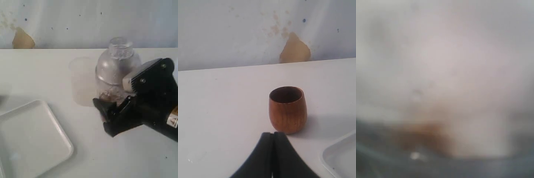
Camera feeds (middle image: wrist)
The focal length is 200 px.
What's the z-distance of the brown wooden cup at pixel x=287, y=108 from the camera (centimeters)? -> around 35.9cm
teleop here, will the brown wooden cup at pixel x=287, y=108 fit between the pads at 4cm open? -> no
